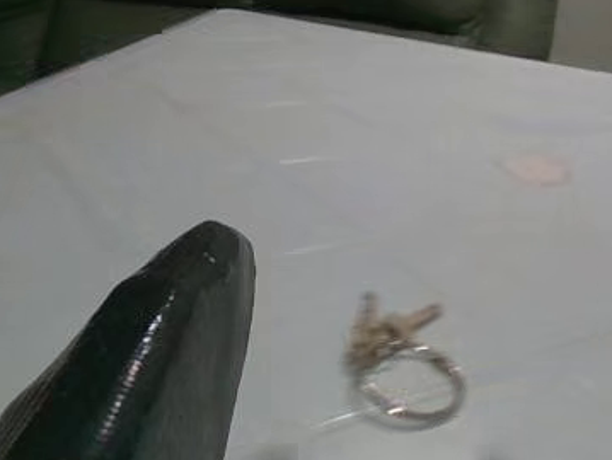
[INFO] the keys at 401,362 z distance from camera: 27.1 centimeters.
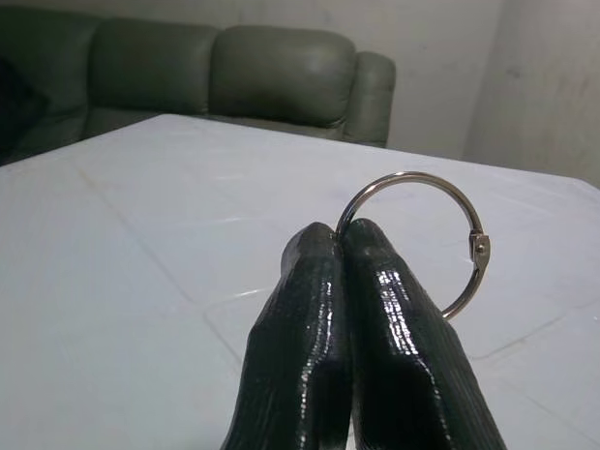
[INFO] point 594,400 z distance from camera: 21.3 centimeters.
